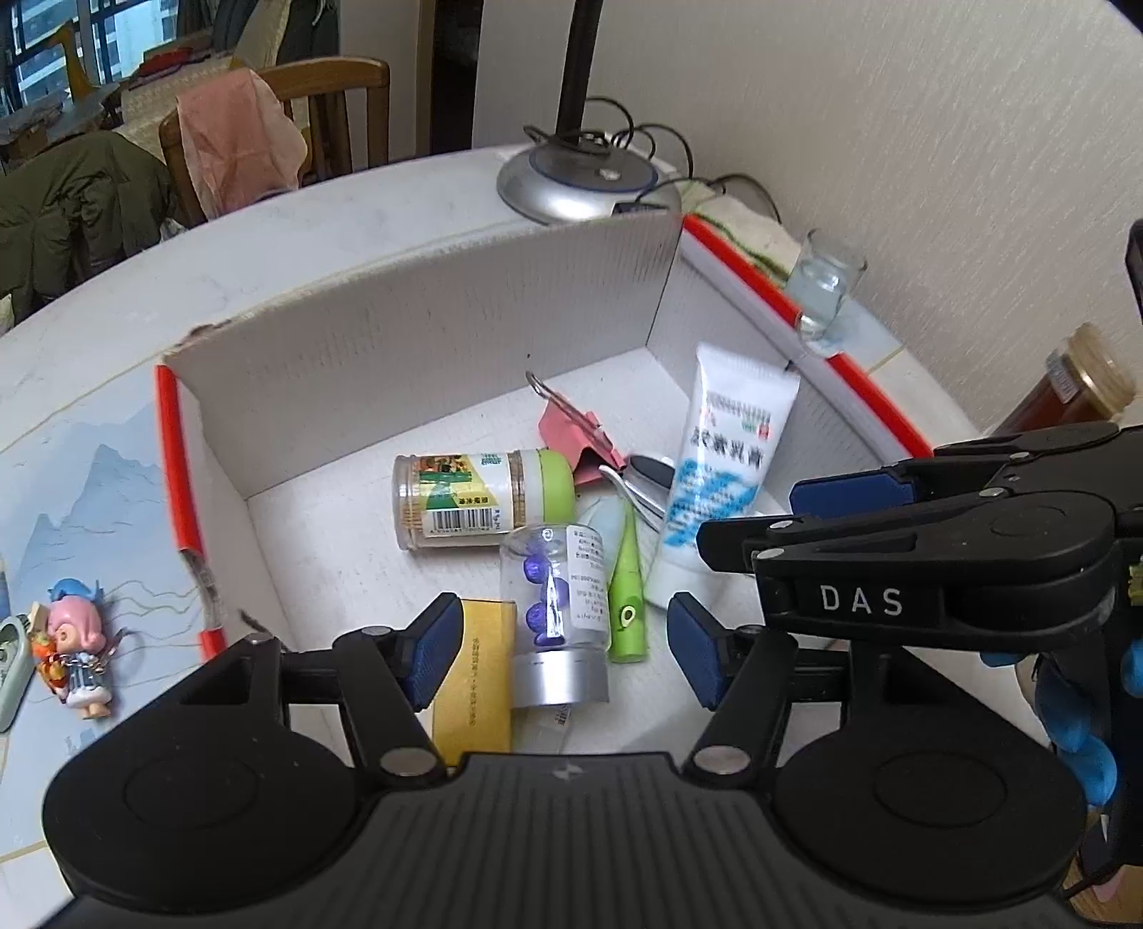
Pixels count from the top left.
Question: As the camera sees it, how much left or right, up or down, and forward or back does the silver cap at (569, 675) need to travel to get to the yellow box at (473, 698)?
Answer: Left 37 mm; down 16 mm; forward 14 mm

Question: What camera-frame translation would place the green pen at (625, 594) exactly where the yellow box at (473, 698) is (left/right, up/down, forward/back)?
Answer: Left 62 mm; down 31 mm; back 50 mm

